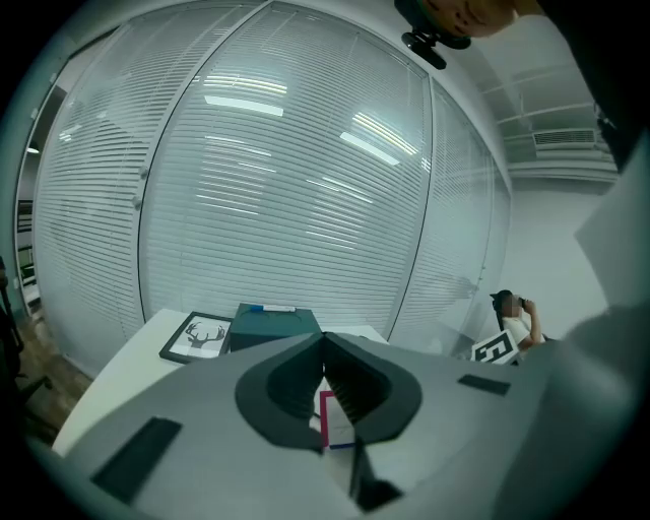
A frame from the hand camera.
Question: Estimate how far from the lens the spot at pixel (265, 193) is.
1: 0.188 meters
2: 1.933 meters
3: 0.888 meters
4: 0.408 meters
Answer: 4: 0.408 meters

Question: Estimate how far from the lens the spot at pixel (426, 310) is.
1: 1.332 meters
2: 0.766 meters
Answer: 2: 0.766 meters

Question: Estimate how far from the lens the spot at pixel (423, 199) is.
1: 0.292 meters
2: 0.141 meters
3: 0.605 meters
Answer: 3: 0.605 meters

